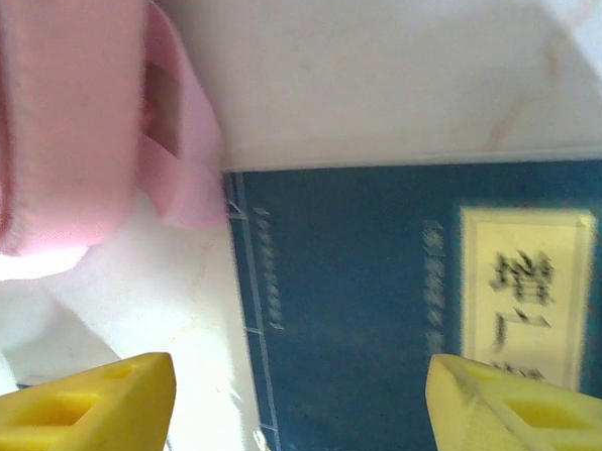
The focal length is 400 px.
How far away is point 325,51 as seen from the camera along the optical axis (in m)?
0.13

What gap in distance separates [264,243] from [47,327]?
7.46 inches

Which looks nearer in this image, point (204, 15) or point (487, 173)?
point (487, 173)

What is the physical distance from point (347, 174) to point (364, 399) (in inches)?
3.33

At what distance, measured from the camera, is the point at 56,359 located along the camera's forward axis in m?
0.26

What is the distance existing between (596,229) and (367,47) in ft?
0.27

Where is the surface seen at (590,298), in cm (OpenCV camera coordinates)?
(7.8, 2.0, 10.7)

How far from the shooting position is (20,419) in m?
0.06

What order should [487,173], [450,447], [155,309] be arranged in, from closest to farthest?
[450,447]
[487,173]
[155,309]

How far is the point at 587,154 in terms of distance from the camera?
0.11 m

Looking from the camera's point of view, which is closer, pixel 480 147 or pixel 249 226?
pixel 480 147

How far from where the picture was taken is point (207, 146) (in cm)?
14.5

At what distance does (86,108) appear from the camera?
12.1 cm

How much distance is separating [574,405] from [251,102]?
0.13 meters

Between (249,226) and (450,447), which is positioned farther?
(249,226)

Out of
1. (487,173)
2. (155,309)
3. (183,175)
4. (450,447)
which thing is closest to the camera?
(450,447)

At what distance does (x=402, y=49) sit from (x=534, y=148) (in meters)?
0.05

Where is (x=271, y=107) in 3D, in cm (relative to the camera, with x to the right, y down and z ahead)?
(-1.1, -4.2, 14.2)

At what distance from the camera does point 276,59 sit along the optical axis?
136 mm

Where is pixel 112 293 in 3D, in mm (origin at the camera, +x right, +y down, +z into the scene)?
(-102, 37, 211)

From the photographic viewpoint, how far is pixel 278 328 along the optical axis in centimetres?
15.6

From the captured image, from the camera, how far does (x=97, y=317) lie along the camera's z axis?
0.732ft

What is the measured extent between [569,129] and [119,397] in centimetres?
12.4
